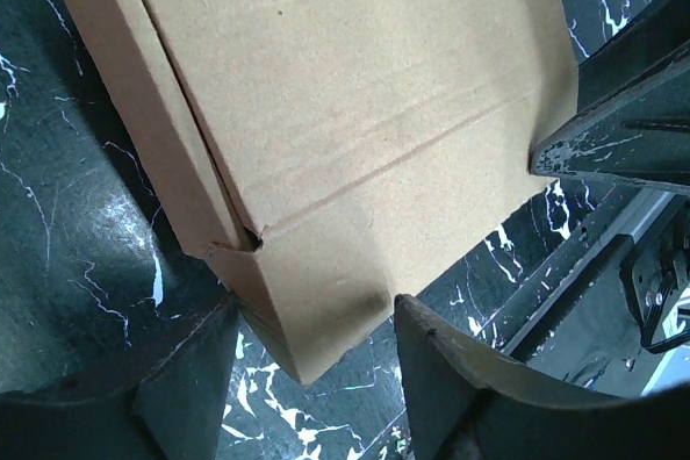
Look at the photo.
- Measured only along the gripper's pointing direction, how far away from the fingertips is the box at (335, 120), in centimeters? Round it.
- 3 cm
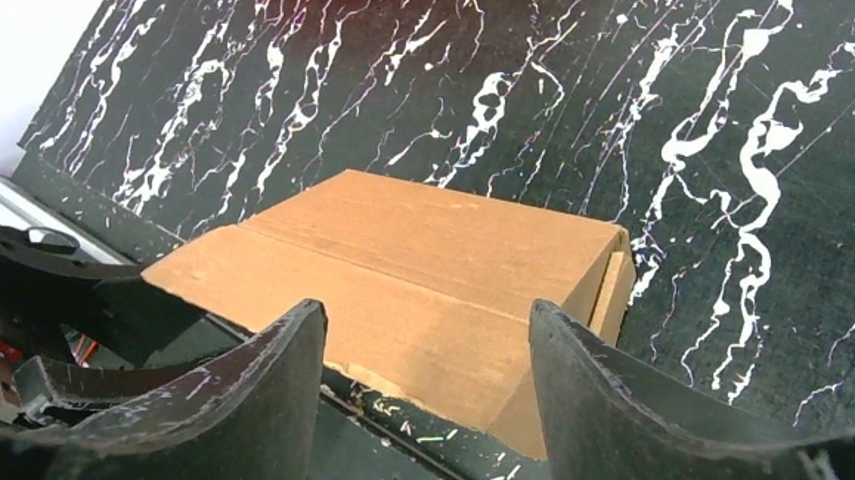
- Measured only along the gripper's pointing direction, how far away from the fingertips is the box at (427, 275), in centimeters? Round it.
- 7 cm
